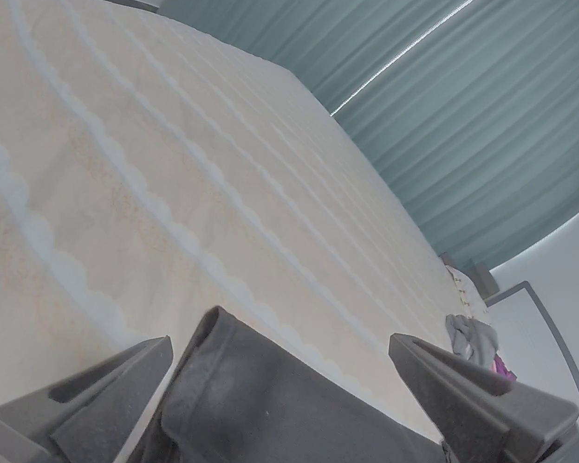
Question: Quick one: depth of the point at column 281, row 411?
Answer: 5.3 in.

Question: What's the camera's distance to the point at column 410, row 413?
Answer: 9.8 in.

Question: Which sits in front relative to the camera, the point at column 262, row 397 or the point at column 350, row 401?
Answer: The point at column 262, row 397.

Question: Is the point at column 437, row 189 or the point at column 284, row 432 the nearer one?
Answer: The point at column 284, row 432.

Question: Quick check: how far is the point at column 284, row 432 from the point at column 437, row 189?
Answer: 69.0 in.

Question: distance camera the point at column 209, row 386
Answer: 4.7 in.

